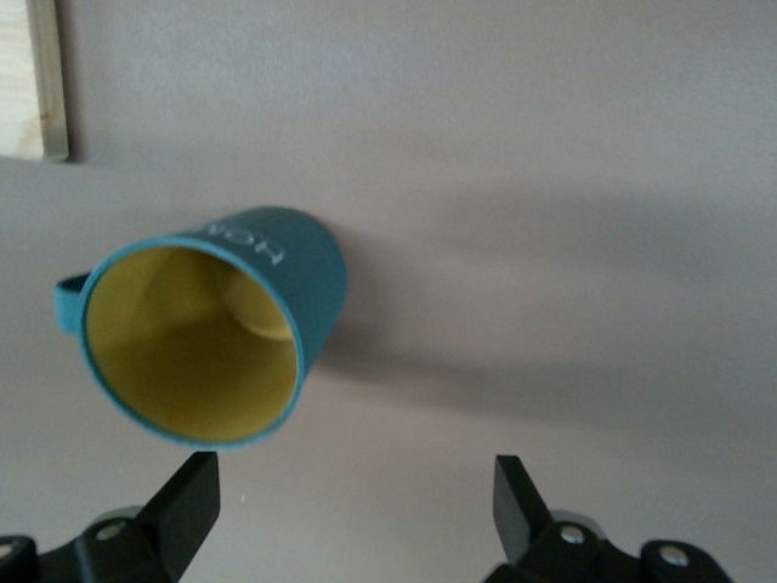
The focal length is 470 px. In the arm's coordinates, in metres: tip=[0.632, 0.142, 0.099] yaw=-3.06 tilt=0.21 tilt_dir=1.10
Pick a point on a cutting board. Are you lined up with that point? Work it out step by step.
Cutting board: pixel (33, 132)
Where the gripper would land: (389, 351)
Offset right in the image ~ -0.170 m
Offset up in the image ~ 0.115 m
Image right, in the arm's axes = (cos(yaw), sin(yaw)) = (cos(-3.06), sin(-3.06)) = (-0.997, -0.082)
Image up, in the arm's axes = (-sin(yaw), cos(yaw)) = (0.082, -0.997)
Move = offset right * image right + offset up * image up = -0.170 * (-0.997, -0.082) + 0.115 * (0.082, -0.997) = (0.179, -0.101) m
New position = tip + move = (0.632, 0.142) + (0.179, -0.101) = (0.811, 0.041) m
Distance to move = sqrt(0.179**2 + (-0.101)**2) = 0.206 m
Lined up (within 0.02 m)? 0.206 >= 0.02, so no
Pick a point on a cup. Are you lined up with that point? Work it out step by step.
Cup: pixel (200, 324)
Where the gripper would land: (389, 351)
Offset right in the image ~ -0.091 m
Offset up in the image ~ 0.023 m
Image right, in the arm's axes = (cos(yaw), sin(yaw)) = (cos(-3.06), sin(-3.06)) = (-0.997, -0.082)
Image up, in the arm's axes = (-sin(yaw), cos(yaw)) = (0.082, -0.997)
Move = offset right * image right + offset up * image up = -0.091 * (-0.997, -0.082) + 0.023 * (0.082, -0.997) = (0.093, -0.015) m
New position = tip + move = (0.632, 0.142) + (0.093, -0.015) = (0.725, 0.127) m
Distance to move = sqrt(0.093**2 + (-0.015)**2) = 0.094 m
Lined up (within 0.02 m)? 0.094 >= 0.02, so no
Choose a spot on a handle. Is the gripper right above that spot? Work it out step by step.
Handle: pixel (68, 288)
Where the gripper would land: (389, 351)
Offset right in the image ~ -0.121 m
Offset up in the image ~ 0.053 m
Image right, in the arm's axes = (cos(yaw), sin(yaw)) = (cos(-3.06), sin(-3.06)) = (-0.997, -0.082)
Image up, in the arm's axes = (-sin(yaw), cos(yaw)) = (0.082, -0.997)
Move = offset right * image right + offset up * image up = -0.121 * (-0.997, -0.082) + 0.053 * (0.082, -0.997) = (0.125, -0.043) m
New position = tip + move = (0.632, 0.142) + (0.125, -0.043) = (0.757, 0.099) m
Distance to move = sqrt(0.125**2 + (-0.043)**2) = 0.132 m
Lined up (within 0.02 m)? 0.132 >= 0.02, so no
